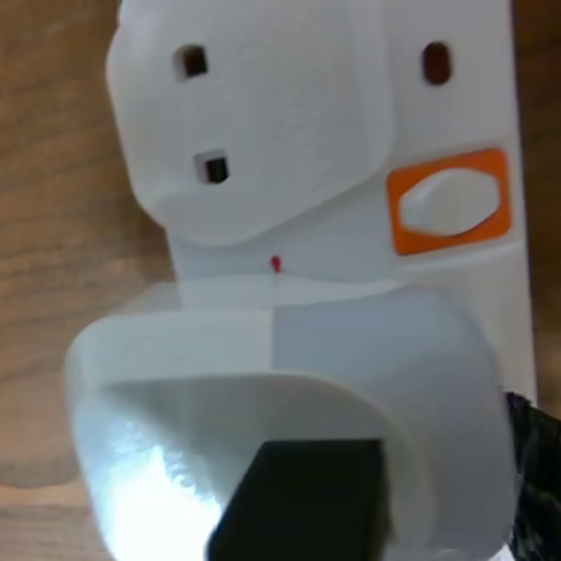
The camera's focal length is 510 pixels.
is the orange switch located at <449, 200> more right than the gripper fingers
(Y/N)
Y.

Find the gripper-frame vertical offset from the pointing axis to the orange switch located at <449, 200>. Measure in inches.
Up 1.9 inches.

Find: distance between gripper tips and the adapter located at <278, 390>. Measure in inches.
~1.4 inches.

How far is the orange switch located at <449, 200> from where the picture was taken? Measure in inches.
~3.4 inches.

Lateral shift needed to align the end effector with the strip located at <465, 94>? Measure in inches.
Right 1.6 inches.

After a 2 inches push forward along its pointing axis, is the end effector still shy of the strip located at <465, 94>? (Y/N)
N.

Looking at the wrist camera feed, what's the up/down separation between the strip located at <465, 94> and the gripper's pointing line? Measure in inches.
Up 2.5 inches.

